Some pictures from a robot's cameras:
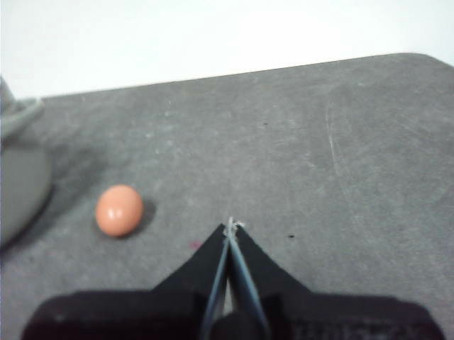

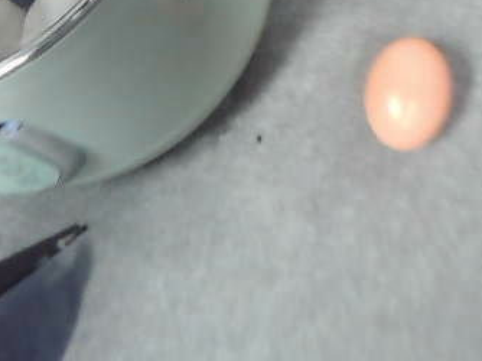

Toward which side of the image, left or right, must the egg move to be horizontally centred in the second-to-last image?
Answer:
Right
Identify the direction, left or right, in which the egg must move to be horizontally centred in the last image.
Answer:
Left
